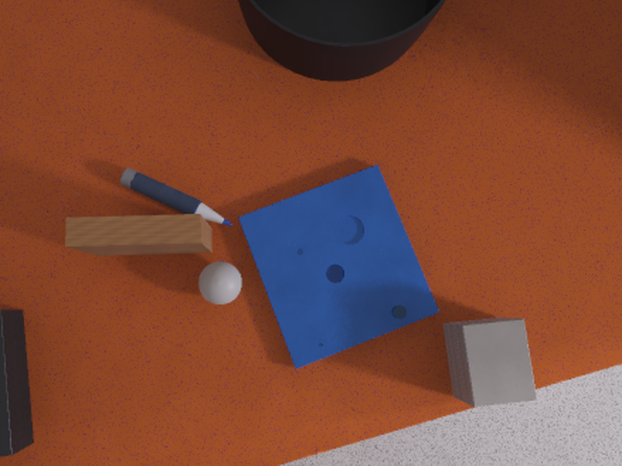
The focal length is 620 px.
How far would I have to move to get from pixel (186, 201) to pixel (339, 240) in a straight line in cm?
14.9 cm
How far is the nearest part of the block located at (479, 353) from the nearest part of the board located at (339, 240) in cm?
1.2 cm
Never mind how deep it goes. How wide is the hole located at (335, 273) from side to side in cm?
1.7 cm
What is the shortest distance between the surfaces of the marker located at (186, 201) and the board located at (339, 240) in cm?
0.7 cm
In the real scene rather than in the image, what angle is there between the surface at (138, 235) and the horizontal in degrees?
0 deg
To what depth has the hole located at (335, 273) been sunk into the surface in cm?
0.7 cm
